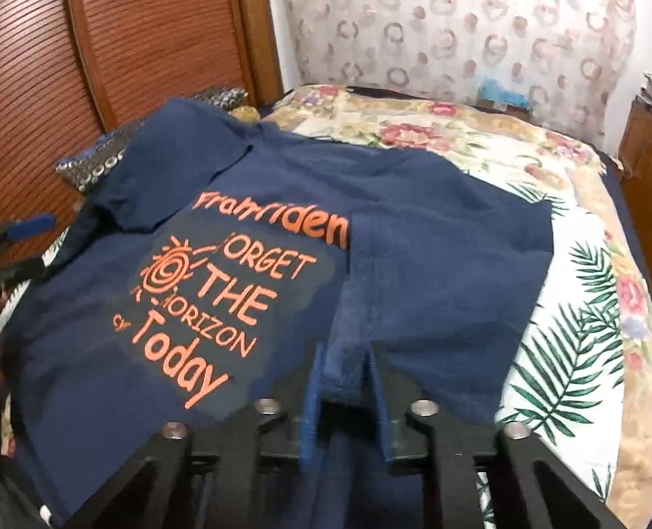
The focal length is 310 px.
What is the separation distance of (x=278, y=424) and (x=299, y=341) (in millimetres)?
117

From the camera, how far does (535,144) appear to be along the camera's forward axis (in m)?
0.886

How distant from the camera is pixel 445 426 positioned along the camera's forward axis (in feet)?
0.219

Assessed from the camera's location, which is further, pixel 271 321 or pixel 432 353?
pixel 271 321

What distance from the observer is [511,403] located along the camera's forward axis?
0.143 m

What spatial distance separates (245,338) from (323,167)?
209 millimetres

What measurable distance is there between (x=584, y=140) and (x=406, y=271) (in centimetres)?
206.4

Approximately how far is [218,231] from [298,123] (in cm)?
96.7

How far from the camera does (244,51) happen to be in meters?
1.070

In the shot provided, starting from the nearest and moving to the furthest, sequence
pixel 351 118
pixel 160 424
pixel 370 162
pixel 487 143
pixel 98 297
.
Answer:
1. pixel 160 424
2. pixel 98 297
3. pixel 370 162
4. pixel 487 143
5. pixel 351 118

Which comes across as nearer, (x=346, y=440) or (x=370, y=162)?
(x=346, y=440)

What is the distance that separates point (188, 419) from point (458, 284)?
0.196m

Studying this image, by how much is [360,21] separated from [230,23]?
1.007 m

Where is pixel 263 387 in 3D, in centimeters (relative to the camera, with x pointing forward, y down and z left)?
(17.2, 7.4, 3.9)

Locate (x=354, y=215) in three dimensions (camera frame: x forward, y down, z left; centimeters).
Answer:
(24.9, -4.0, -2.3)

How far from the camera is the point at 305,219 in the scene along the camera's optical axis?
25.8 centimetres

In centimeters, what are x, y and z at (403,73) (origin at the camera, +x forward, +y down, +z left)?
(166.1, -124.1, -48.6)

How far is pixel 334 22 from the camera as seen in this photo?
1572 millimetres

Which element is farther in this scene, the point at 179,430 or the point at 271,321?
the point at 271,321

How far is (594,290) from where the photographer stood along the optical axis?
7.02 inches

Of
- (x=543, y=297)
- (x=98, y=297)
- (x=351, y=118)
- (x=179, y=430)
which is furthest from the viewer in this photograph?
(x=351, y=118)

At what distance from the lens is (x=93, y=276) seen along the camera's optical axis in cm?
26.4

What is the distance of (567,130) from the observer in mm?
1325
